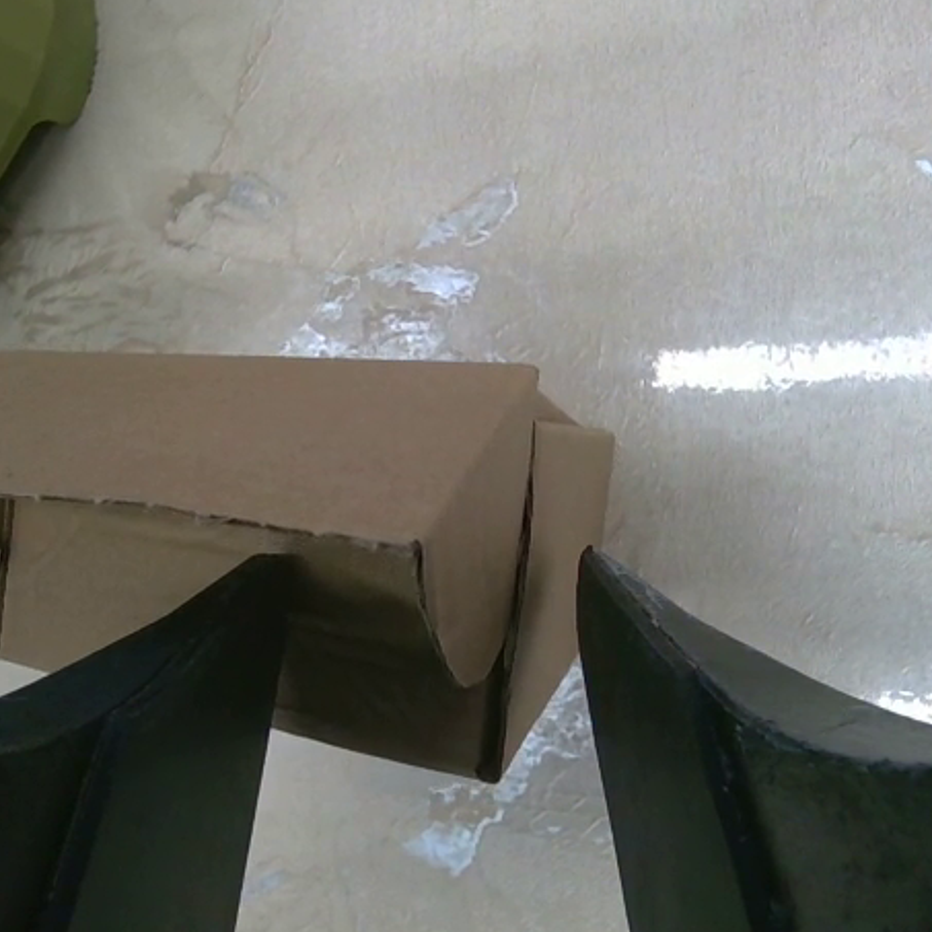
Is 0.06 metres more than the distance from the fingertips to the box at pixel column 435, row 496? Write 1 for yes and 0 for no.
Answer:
1
